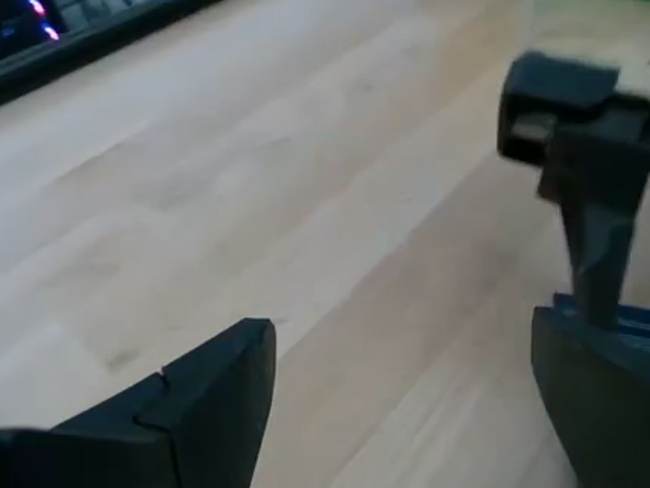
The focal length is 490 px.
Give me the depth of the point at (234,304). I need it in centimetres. 21.7 centimetres or so.
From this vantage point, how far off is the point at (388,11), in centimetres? Depth: 39.2 centimetres.
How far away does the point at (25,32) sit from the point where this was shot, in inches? It's about 91.1 inches away.
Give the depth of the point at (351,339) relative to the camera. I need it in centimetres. About 19.7 centimetres.
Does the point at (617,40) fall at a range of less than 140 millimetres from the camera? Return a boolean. false
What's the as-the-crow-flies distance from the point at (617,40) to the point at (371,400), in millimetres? Estimated: 308 millimetres.
